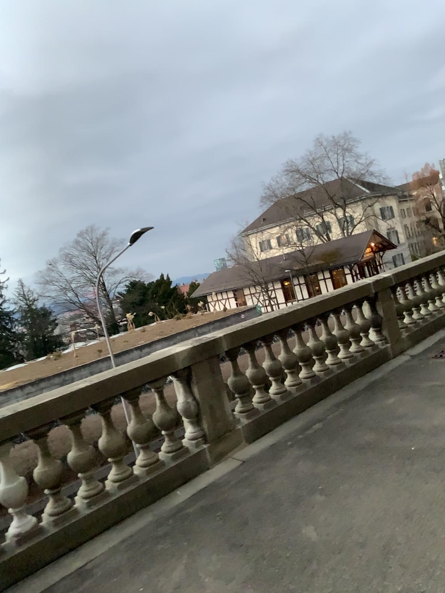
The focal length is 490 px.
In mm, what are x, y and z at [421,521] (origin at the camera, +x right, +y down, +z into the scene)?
(1074, 1239, 2629)

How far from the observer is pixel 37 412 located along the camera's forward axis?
11.2ft

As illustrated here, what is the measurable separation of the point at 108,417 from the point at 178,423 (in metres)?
0.71

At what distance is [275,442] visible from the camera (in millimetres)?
4441

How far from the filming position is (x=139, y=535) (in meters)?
3.36

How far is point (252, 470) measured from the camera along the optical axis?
3.95 meters

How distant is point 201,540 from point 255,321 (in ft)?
7.45

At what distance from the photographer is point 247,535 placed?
2965 mm

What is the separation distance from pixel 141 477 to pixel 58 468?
26.8 inches

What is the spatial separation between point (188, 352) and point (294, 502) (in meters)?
1.58

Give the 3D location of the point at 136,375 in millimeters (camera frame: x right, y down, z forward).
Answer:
(-689, 695, 3998)

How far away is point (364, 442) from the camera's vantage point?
387 centimetres

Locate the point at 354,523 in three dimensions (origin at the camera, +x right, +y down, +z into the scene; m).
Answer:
(0.75, 1.32, 2.78)

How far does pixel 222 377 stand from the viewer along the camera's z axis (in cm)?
460

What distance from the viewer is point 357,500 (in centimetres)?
302

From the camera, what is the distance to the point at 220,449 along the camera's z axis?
440cm
